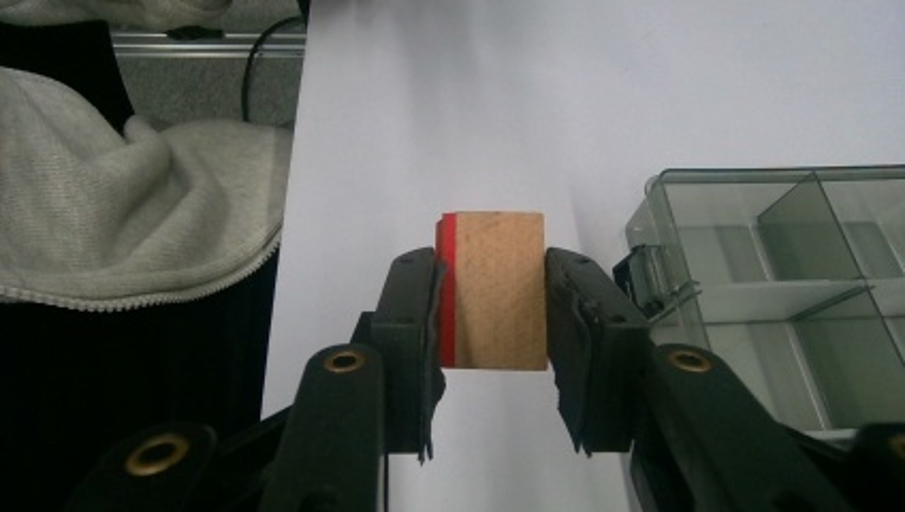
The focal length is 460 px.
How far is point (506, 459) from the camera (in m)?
0.17
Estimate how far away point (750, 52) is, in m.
0.27
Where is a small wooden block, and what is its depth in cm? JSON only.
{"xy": [487, 240], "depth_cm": 8.8}
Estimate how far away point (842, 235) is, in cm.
16.9
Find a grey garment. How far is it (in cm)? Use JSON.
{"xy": [141, 212], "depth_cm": 22.6}
